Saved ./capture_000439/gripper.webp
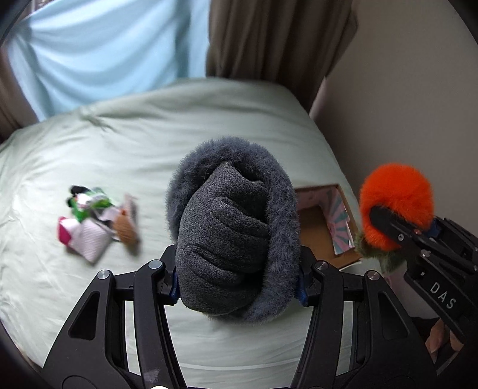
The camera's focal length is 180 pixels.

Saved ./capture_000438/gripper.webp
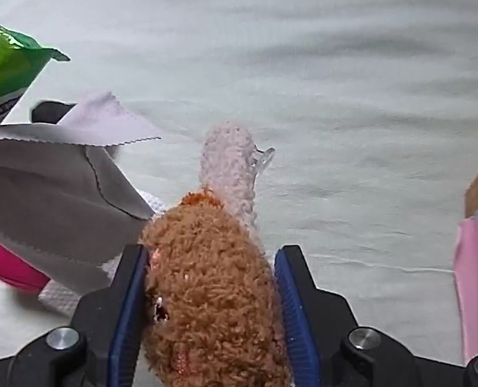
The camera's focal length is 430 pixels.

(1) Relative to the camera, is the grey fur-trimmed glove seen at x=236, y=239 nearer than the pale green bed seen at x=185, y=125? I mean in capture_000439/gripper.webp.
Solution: yep
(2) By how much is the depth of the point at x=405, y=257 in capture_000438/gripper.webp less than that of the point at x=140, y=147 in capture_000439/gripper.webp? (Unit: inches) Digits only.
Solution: 6.5
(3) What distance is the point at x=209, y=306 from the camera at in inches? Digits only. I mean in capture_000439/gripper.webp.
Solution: 2.8
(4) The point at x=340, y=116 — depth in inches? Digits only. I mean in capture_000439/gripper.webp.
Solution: 24.9
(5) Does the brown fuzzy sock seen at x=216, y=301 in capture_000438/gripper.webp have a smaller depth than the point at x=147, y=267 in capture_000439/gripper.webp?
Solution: nope
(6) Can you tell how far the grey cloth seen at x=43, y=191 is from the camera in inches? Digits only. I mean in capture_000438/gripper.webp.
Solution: 5.9
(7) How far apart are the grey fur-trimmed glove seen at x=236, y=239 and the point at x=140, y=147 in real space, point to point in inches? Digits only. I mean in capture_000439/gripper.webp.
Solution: 18.2
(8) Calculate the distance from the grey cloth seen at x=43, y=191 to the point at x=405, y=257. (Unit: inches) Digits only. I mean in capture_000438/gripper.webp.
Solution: 8.7
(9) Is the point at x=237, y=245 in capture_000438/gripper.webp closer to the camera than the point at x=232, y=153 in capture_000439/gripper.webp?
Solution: nope
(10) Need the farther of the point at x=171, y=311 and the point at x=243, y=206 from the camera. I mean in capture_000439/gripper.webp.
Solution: point at x=171, y=311
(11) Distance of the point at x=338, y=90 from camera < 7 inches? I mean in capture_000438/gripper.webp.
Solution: nope
